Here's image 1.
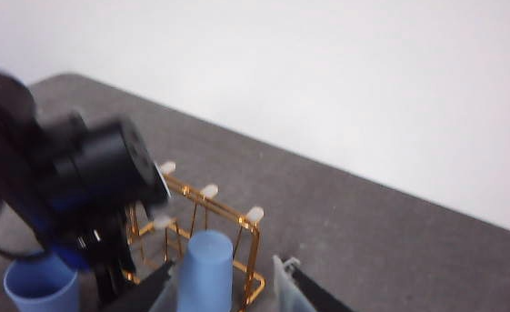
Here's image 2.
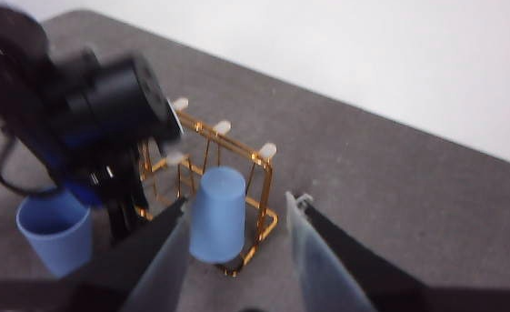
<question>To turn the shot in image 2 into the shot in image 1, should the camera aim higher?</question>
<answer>yes</answer>
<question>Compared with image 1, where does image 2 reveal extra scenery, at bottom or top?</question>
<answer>bottom</answer>
